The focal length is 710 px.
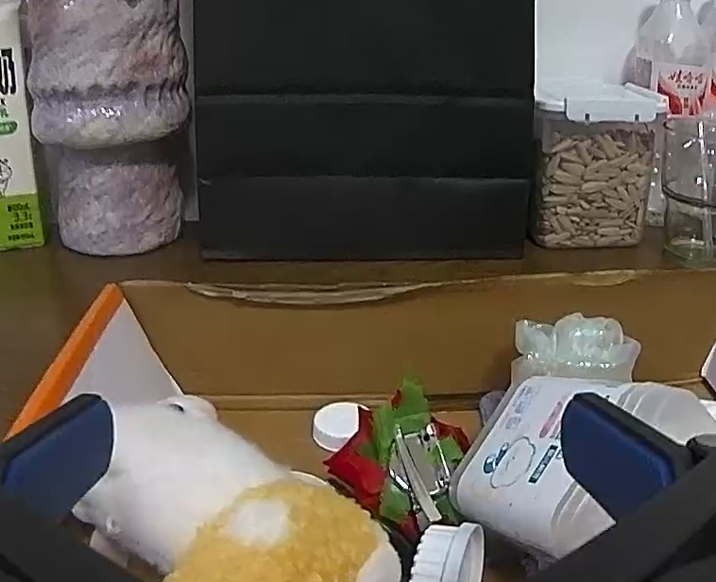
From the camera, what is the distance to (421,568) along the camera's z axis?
8.03 inches

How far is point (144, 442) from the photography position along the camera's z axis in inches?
8.68

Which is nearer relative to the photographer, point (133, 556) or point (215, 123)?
point (133, 556)

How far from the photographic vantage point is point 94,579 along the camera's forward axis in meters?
0.066

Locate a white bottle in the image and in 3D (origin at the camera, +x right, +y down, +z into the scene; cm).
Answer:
(524, 461), at (5.8, 6.0, 23.6)

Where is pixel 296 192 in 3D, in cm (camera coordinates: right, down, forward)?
(-4.7, -7.5, 53.2)

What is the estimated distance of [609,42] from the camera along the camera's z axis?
597mm

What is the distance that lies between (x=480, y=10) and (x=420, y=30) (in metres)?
0.046

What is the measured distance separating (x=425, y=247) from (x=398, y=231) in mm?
25

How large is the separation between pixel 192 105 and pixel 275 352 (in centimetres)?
28.8

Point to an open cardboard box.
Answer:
(436, 339)

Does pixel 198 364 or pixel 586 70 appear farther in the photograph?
pixel 586 70

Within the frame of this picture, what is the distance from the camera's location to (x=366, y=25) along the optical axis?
0.488 metres

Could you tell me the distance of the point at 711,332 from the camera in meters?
0.355

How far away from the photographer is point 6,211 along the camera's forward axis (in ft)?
1.813

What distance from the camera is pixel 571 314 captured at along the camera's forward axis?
31.7 cm

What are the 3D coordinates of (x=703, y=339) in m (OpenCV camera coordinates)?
(0.190, 0.030, 0.356)

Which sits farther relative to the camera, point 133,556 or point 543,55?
point 543,55

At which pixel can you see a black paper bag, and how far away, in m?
[363, 46], 0.493 m

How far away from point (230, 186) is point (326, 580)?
1.269 feet
